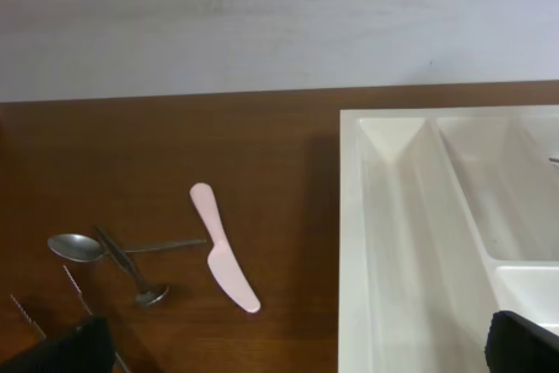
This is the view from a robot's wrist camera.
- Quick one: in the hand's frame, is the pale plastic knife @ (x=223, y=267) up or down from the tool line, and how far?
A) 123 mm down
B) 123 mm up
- A) 123 mm down
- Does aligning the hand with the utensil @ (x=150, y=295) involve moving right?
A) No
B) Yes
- A) No
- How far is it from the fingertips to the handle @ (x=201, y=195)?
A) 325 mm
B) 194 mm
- A) 325 mm
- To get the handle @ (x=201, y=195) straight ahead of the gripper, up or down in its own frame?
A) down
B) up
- A) down
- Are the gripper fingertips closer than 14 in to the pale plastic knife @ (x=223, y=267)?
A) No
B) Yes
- B) Yes
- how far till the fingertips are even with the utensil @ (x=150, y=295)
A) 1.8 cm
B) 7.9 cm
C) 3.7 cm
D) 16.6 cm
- D) 16.6 cm
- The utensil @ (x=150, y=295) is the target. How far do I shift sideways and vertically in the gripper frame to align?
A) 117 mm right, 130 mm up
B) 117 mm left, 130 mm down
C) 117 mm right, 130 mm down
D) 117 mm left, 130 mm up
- B) 117 mm left, 130 mm down
